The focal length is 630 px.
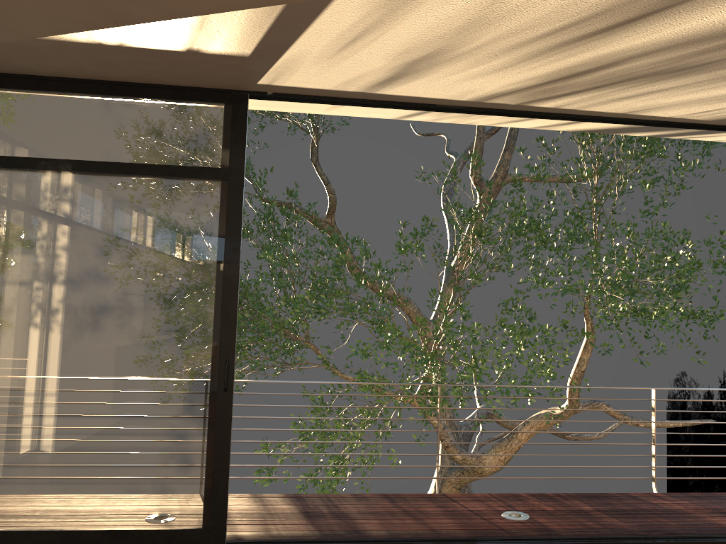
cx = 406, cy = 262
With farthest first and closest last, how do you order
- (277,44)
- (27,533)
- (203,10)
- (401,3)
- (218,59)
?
(27,533) → (218,59) → (277,44) → (203,10) → (401,3)

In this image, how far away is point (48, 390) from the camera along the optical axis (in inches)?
129

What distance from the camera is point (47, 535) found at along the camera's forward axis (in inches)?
127

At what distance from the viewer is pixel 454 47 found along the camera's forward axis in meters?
2.42

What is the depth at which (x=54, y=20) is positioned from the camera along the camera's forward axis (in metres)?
2.39

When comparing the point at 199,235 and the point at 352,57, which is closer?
the point at 352,57

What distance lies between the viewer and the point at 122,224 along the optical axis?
3.38m

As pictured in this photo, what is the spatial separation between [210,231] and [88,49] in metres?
1.08

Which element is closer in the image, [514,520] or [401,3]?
[401,3]

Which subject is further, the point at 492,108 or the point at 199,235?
the point at 492,108

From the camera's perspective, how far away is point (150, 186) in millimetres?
3417

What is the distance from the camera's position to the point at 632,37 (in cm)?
218

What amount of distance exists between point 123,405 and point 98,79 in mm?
1766

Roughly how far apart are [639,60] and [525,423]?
9.58 m

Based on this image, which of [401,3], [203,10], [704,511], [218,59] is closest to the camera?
[401,3]

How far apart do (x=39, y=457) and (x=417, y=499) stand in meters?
2.33

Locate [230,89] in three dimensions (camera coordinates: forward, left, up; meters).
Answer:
(3.50, 0.98, 0.97)

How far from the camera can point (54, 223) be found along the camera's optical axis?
3345 millimetres

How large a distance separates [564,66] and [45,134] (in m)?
2.72

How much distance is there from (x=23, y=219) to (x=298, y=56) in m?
1.82

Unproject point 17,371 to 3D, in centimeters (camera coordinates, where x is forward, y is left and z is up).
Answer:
(326, 203, -57)

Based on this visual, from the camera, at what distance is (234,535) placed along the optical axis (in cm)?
350

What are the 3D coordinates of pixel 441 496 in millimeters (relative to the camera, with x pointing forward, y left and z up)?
(4389, -240, -1638)
